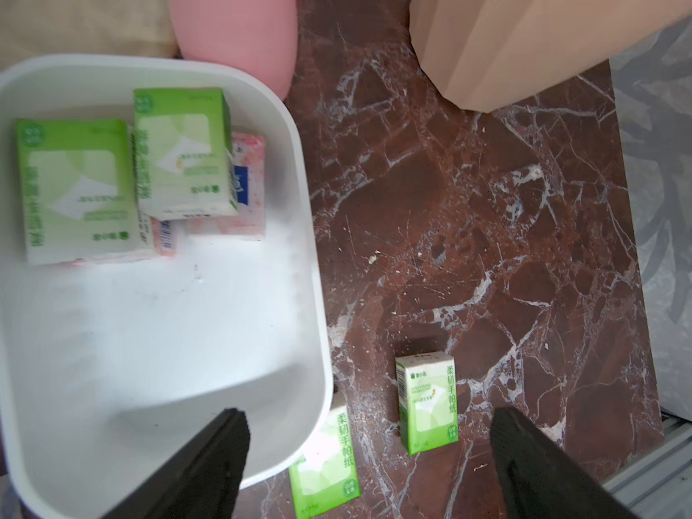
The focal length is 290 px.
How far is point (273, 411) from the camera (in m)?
0.23
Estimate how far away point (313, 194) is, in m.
0.27
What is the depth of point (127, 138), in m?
0.17
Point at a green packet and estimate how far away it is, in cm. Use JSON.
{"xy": [74, 155], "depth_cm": 15.9}
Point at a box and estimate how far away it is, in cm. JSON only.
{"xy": [426, 377], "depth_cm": 26.2}
